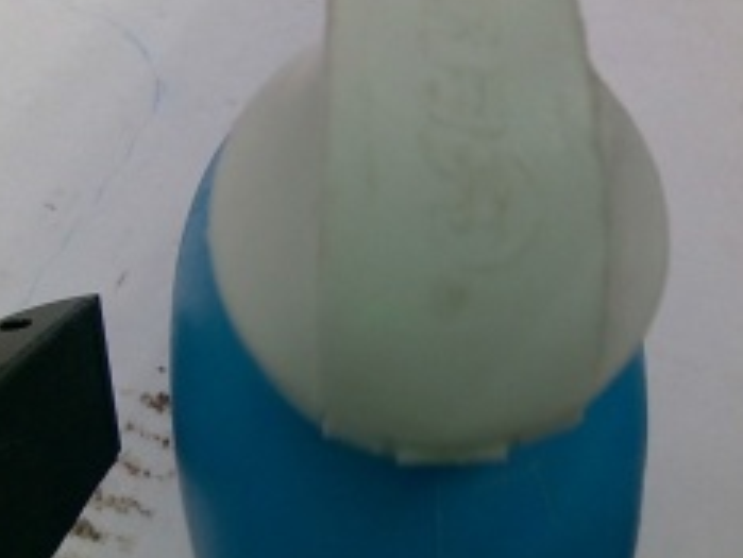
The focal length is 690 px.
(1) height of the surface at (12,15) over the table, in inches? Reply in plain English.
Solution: It's 0.0 inches up.
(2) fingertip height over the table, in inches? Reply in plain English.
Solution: I'd estimate 4.8 inches.
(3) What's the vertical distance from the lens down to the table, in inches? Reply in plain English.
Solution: The camera is at 9.2 inches.
